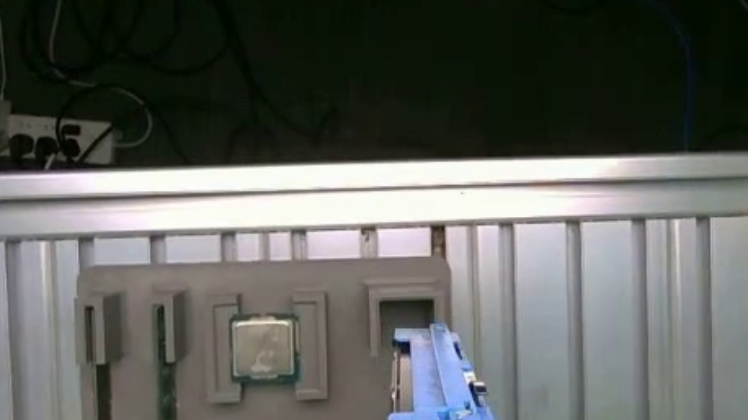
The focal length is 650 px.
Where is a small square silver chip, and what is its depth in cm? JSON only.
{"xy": [265, 350], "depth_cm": 34.9}
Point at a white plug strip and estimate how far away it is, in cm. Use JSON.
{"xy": [46, 128], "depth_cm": 114.1}
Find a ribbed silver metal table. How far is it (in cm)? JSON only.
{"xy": [701, 350], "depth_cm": 38.7}
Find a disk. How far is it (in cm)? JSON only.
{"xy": [433, 389], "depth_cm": 17.8}
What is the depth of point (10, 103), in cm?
115.8
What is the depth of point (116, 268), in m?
0.356
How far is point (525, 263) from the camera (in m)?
0.379
